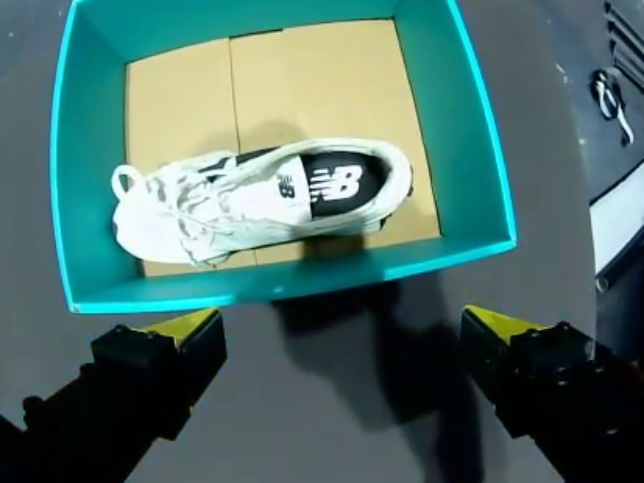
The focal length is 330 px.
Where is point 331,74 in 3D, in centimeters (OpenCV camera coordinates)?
(0.9, -19.3, 34.9)

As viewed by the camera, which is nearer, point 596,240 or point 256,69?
point 256,69

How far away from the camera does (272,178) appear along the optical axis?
26.0cm

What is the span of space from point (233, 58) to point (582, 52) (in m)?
1.926

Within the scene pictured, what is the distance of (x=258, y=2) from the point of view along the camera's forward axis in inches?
11.08

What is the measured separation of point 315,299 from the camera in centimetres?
36.3

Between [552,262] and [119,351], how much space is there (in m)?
0.488

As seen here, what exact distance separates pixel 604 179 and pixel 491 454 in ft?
5.039

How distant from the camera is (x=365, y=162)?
30.4cm

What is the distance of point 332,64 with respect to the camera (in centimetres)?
34.8

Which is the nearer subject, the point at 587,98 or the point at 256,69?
the point at 256,69

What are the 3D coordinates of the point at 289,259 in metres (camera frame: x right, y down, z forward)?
(-0.035, 0.020, 0.357)

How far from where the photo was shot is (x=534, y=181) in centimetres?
37.8

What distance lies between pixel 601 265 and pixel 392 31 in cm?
141.0

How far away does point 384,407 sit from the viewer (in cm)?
37.4

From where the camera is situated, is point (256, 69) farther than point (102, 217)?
Yes

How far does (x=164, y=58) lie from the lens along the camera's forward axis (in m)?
0.331

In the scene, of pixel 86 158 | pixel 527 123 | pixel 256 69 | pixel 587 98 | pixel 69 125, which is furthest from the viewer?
pixel 587 98

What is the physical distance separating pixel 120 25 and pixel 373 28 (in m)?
0.307

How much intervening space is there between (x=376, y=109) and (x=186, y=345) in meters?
0.341

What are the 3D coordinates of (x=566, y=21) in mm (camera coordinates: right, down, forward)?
(1382, -1193, 1161)

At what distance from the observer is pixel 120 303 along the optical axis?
21.4cm

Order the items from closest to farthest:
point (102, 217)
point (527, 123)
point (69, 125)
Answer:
point (69, 125) → point (102, 217) → point (527, 123)
